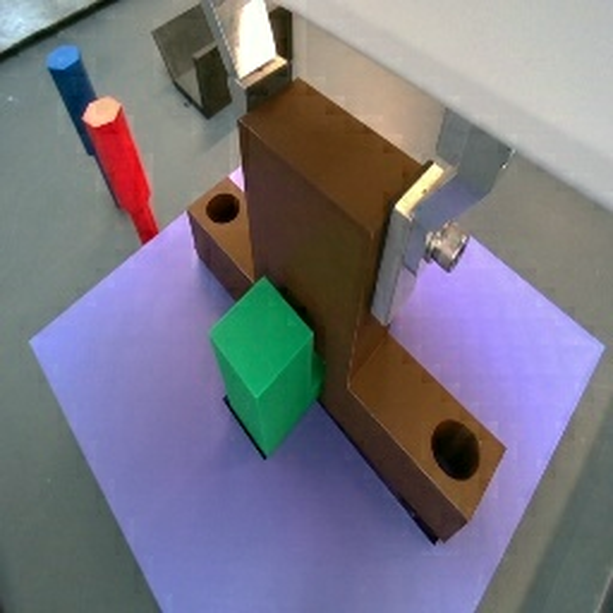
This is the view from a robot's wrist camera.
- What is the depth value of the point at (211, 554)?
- 16.5 cm
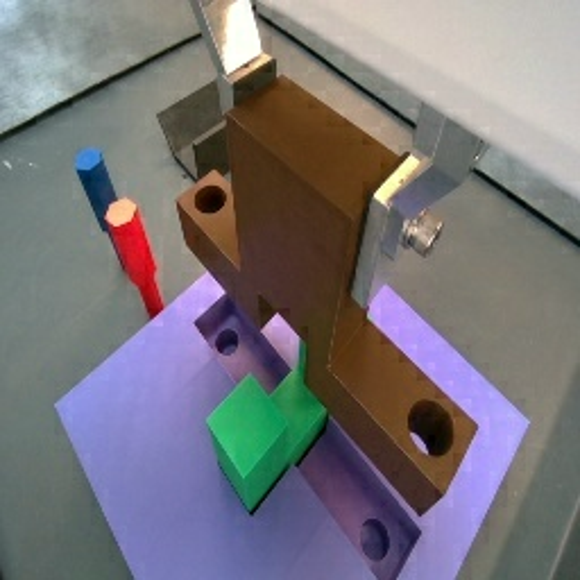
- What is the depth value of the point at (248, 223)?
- 16.6 cm
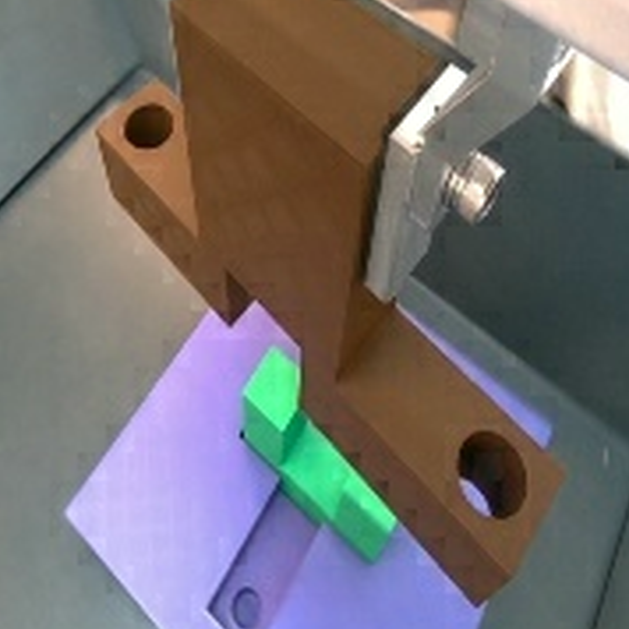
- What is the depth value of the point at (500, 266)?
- 44.0 cm
